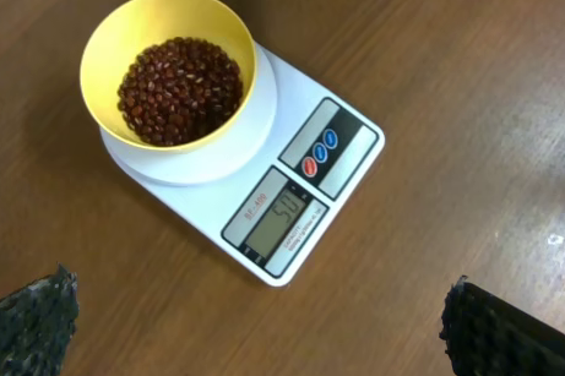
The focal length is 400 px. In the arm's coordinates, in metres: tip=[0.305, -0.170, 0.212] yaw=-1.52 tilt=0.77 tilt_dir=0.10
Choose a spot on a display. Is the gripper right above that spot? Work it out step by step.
Display: pixel (288, 206)
Going straight down, the gripper lands at: (278, 291)
Gap right in the picture ≈ 0.008 m
Gap up in the picture ≈ 0.063 m
Picture right, in the arm's axes = (cos(yaw), sin(yaw)) = (cos(-1.52), sin(-1.52)) = (0.051, -0.999)
Picture up, in the arm's axes = (-sin(yaw), cos(yaw)) = (0.999, 0.051)
Move = gap right · picture right + gap up · picture up = 0.008 · (0.051, -0.999) + 0.063 · (0.999, 0.051) = (0.063, -0.005) m
Target = tip + move = (0.305, -0.170) + (0.063, -0.005) = (0.368, -0.175) m
Distance to move = √(0.063² + (-0.005)²) = 0.063 m
Lined up (within 0.02 m)? 0.063 ≥ 0.02, so no
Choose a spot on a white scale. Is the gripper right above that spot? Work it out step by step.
White scale: pixel (259, 189)
Going straight down, the gripper lands at: (278, 291)
Gap right in the picture ≈ -0.014 m
Gap up in the picture ≈ 0.075 m
Picture right, in the arm's axes = (cos(yaw), sin(yaw)) = (cos(-1.52), sin(-1.52)) = (0.051, -0.999)
Picture up, in the arm's axes = (-sin(yaw), cos(yaw)) = (0.999, 0.051)
Move = gap right · picture right + gap up · picture up = -0.014 · (0.051, -0.999) + 0.075 · (0.999, 0.051) = (0.074, 0.018) m
Target = tip + move = (0.305, -0.170) + (0.074, 0.018) = (0.379, -0.152) m
Distance to move = √(0.074² + 0.018²) = 0.076 m
Lined up (within 0.02 m)? 0.076 ≥ 0.02, so no
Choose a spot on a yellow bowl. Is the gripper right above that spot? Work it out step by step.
Yellow bowl: pixel (169, 14)
Going straight down, the gripper lands at: (278, 291)
Gap right in the picture ≈ -0.080 m
Gap up in the picture ≈ 0.197 m
Picture right, in the arm's axes = (cos(yaw), sin(yaw)) = (cos(-1.52), sin(-1.52)) = (0.051, -0.999)
Picture up, in the arm's axes = (-sin(yaw), cos(yaw)) = (0.999, 0.051)
Move = gap right · picture right + gap up · picture up = -0.080 · (0.051, -0.999) + 0.197 · (0.999, 0.051) = (0.193, 0.090) m
Target = tip + move = (0.305, -0.170) + (0.193, 0.090) = (0.498, -0.080) m
Distance to move = √(0.193² + 0.090²) = 0.213 m
Lined up (within 0.02 m)? 0.213 ≥ 0.02, so no
